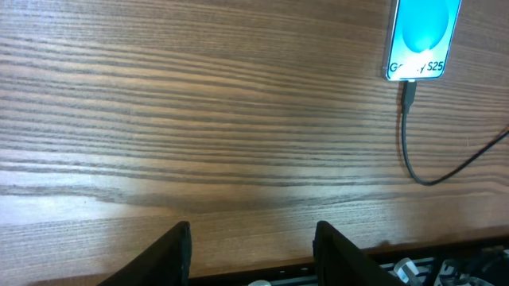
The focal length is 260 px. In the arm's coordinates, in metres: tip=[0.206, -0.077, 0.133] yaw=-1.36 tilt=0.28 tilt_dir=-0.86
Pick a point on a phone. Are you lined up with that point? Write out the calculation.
Phone: pixel (423, 21)
Going straight down, the gripper lands at: (213, 129)
Gap right in the picture ≈ 0.198 m
Gap up in the picture ≈ 0.098 m
Picture right, in the arm's axes = (cos(yaw), sin(yaw)) = (cos(-1.36), sin(-1.36)) = (0.209, -0.978)
Picture up, in the arm's axes = (-sin(yaw), cos(yaw)) = (0.978, 0.209)
Move = gap right * picture right + gap up * picture up = 0.198 * (0.209, -0.978) + 0.098 * (0.978, 0.209) = (0.137, -0.173) m
Target = tip + move = (0.206, -0.077) + (0.137, -0.173) = (0.343, -0.250) m
Length of the move = sqrt(0.137^2 + (-0.173)^2) = 0.221 m
Lined up (within 0.02 m)? 0.221 >= 0.02, so no
